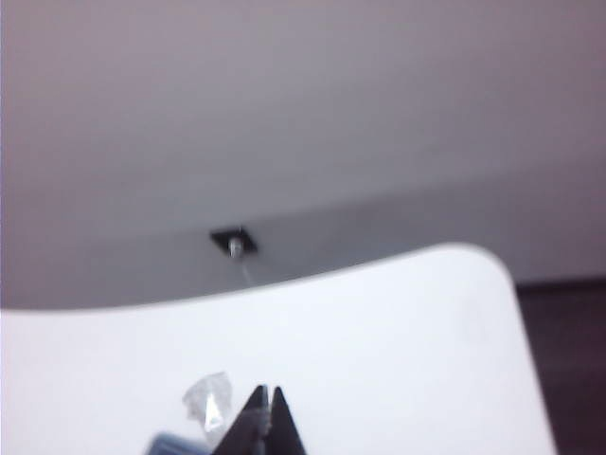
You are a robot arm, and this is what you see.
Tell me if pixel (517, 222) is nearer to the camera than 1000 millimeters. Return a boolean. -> true
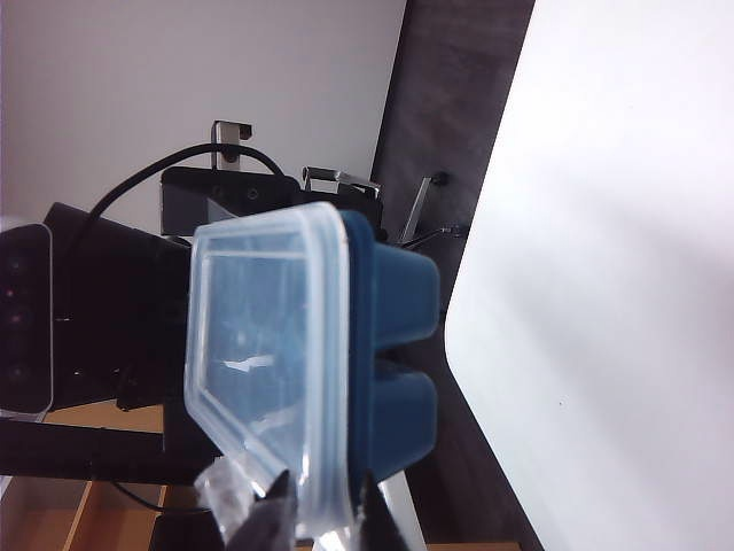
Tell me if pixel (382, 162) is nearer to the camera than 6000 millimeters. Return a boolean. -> true
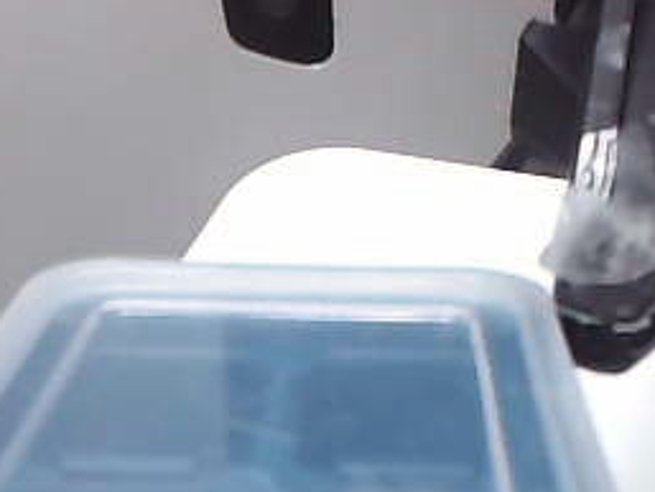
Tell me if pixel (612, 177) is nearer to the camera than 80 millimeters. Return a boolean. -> false
